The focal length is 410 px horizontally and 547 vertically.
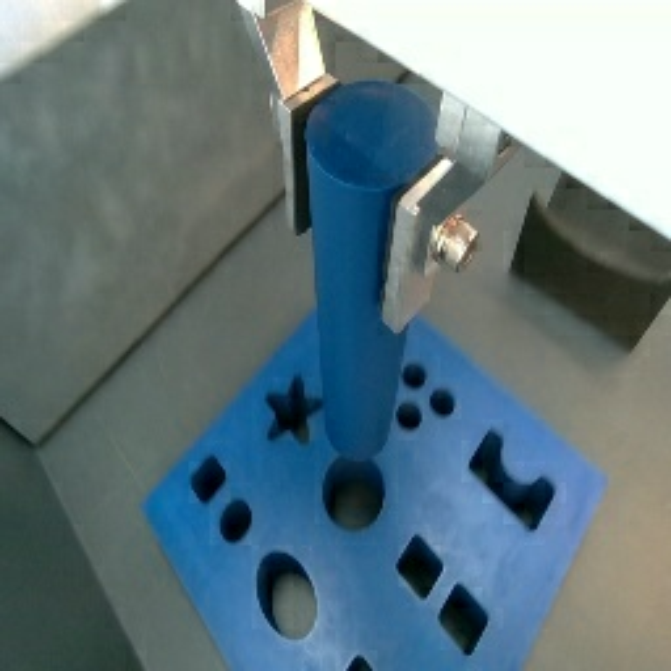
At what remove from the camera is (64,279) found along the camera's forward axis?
38.2cm

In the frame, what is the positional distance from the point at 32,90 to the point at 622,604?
568 mm

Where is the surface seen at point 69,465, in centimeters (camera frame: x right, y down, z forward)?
(-23.4, 8.6, 36.8)

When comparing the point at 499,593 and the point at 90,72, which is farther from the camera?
the point at 90,72

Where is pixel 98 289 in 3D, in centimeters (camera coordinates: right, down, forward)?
(-22.3, -3.6, 39.6)

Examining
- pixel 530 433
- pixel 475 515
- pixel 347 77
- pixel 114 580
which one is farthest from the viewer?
pixel 347 77

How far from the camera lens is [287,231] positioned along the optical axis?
471 millimetres

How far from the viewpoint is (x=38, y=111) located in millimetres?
369

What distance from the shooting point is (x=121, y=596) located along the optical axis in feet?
1.032

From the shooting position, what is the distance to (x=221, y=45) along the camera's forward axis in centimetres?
45.0

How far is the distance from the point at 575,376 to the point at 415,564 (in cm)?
19.4

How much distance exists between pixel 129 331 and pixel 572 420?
0.415 metres

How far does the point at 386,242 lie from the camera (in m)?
0.136

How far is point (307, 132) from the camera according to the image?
0.131 metres

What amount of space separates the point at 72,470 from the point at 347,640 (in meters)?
0.274

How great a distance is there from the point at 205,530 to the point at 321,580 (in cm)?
8.4

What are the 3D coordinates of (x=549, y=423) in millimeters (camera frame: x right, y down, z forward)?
(187, 54, 343)

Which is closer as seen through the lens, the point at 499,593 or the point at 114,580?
the point at 499,593

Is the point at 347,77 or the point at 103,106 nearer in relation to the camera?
the point at 103,106

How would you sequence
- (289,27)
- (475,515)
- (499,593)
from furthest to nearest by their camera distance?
1. (475,515)
2. (499,593)
3. (289,27)

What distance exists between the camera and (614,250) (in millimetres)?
408

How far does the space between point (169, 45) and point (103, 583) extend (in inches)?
15.28

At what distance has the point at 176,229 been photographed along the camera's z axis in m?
0.433
